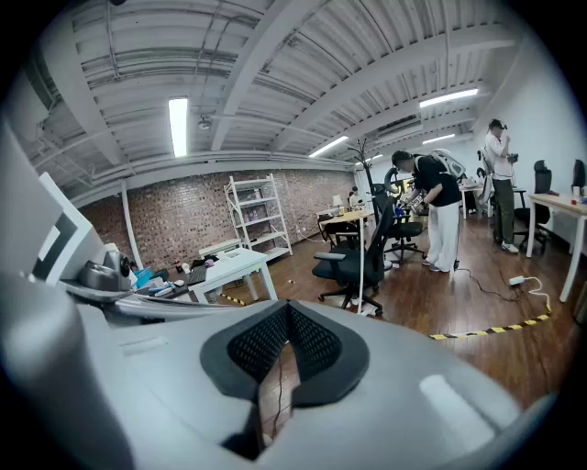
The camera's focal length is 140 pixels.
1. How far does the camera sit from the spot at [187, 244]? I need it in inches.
The depth is 97.6 in.
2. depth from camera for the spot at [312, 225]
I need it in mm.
Estimated at 4634 mm.
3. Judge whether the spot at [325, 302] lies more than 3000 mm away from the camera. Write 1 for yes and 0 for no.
0
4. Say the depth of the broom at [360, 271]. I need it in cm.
About 94.7 cm.
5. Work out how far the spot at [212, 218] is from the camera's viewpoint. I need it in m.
2.812 m, roughly.
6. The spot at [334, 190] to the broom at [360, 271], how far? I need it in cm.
It's about 507.0 cm.
